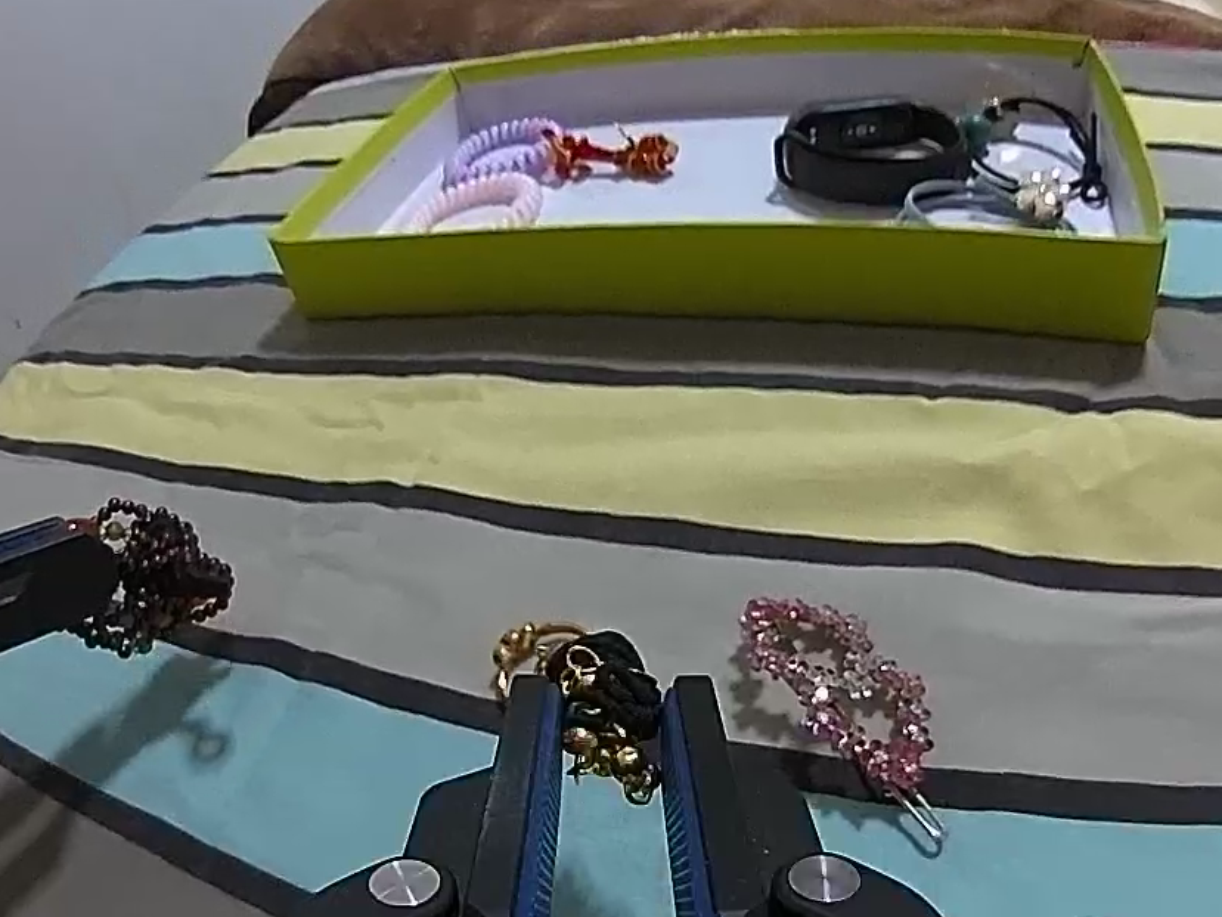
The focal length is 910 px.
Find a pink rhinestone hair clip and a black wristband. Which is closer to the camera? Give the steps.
Pink rhinestone hair clip: pixel (816, 648), depth: about 17.3 cm
Black wristband: pixel (874, 129), depth: about 29.9 cm
Depths: 17.3 < 29.9
Answer: pink rhinestone hair clip
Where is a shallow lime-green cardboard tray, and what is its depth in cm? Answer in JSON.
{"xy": [751, 269], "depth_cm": 23.9}
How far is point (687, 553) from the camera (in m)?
0.200
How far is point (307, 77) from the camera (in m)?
0.841
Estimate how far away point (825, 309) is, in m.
0.241
